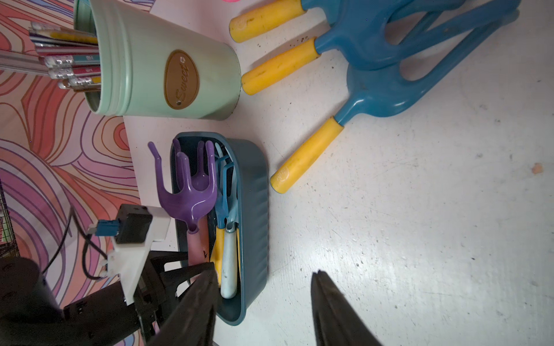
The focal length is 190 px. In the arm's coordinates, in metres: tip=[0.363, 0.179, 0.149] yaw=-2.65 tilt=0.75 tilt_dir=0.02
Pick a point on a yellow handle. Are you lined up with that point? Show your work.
Yellow handle: pixel (304, 156)
Spot straight below the gripper: (355, 209)
Offset right in the image ≈ -0.050 m
Offset up in the image ≈ 0.049 m
Image right, in the arm's axes = (cos(yaw), sin(yaw)) = (cos(-2.65), sin(-2.65)) = (-0.882, -0.472)
Image up, in the arm's axes = (-sin(yaw), cos(yaw)) = (0.472, -0.882)
Move = offset right × image right + offset up × image up = -0.050 × (-0.882, -0.472) + 0.049 × (0.472, -0.882) = (0.067, -0.020) m
Goal = tip + move = (0.363, 0.179) + (0.067, -0.020) = (0.430, 0.159) m
Length of the move = √(0.067² + (-0.020)²) = 0.070 m
Lined up (within 0.02 m)? 0.070 ≥ 0.02, so no
